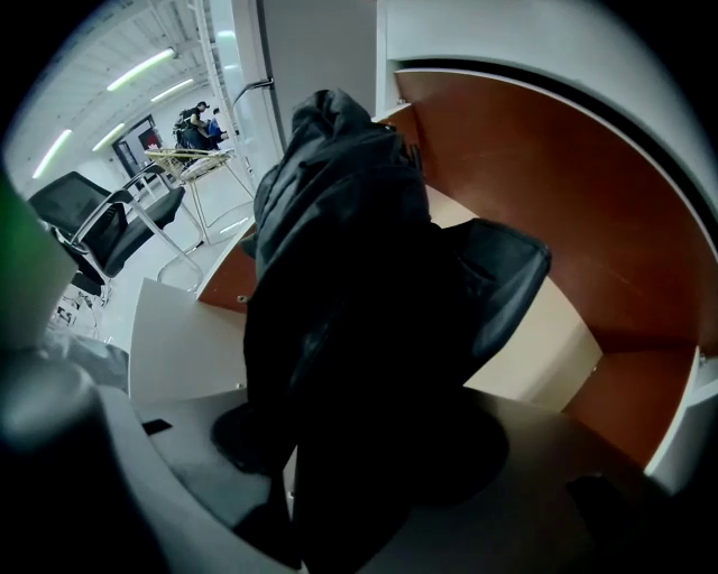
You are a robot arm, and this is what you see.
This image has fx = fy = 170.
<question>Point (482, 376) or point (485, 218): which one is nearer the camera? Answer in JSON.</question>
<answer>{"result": "point (482, 376)"}</answer>
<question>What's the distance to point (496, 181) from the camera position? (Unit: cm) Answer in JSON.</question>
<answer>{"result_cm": 9.9}</answer>
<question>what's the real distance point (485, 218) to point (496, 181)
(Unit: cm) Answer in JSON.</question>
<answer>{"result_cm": 4.3}</answer>
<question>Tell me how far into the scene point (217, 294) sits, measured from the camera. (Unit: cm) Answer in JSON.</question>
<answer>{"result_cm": 13.7}</answer>
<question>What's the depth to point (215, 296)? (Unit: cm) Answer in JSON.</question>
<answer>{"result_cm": 13.8}</answer>
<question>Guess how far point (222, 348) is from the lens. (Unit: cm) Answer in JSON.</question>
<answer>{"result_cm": 12.7}</answer>
